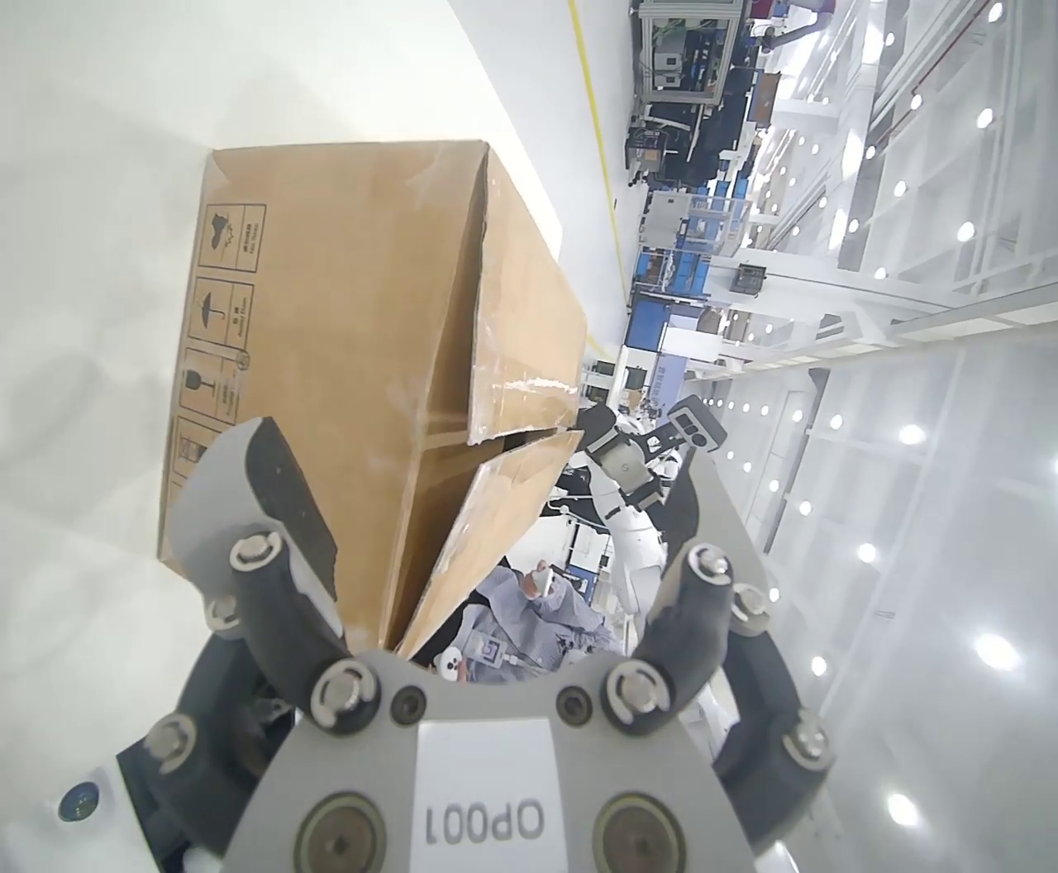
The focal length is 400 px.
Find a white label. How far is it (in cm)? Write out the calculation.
Position in the image: (486, 780)
Edge pixels: (415, 795), (559, 795)
Apparent size = 559 - 415 = 144 px
True size ≈ 1.9 cm
Depth = focal length · true size / apparent size = 400 · 1.9 / 144 = 5.3 cm
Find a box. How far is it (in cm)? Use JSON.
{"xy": [383, 301], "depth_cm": 16.0}
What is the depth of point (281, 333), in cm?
17.9
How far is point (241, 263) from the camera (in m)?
0.19
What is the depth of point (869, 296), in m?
5.42
